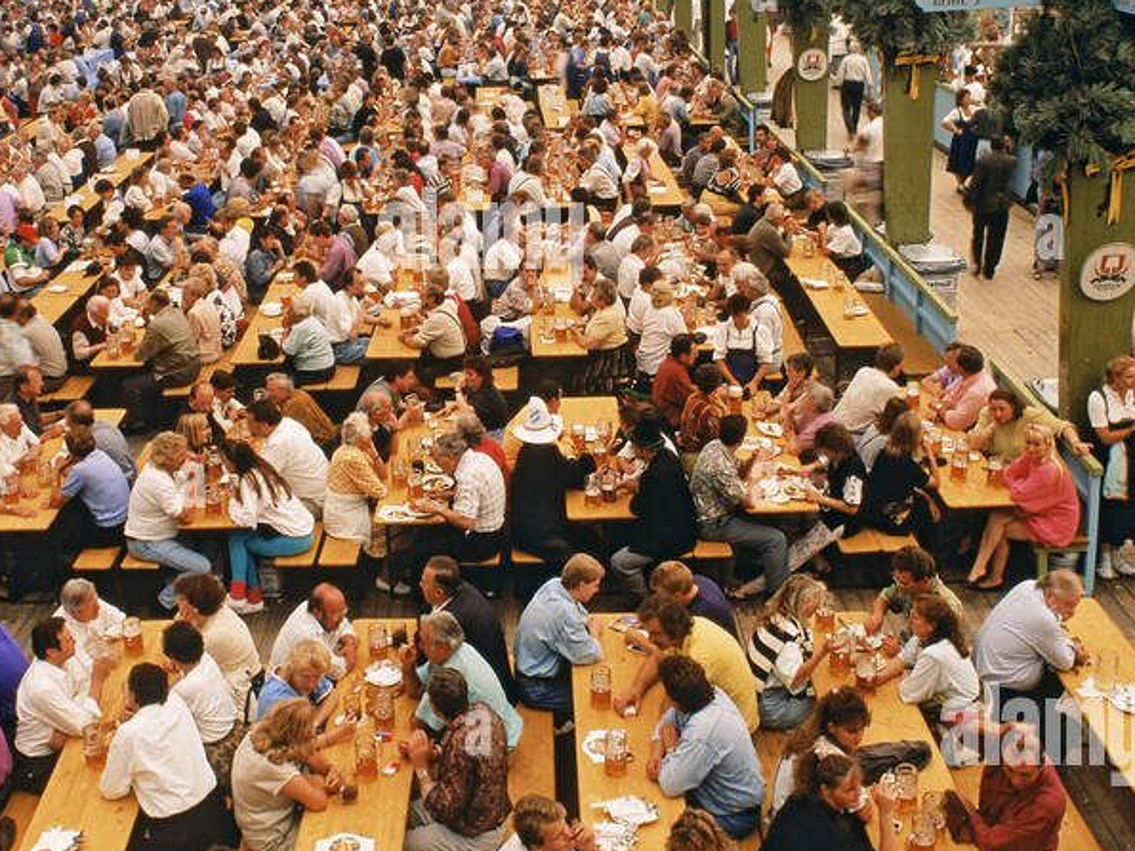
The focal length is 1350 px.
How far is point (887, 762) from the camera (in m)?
4.660
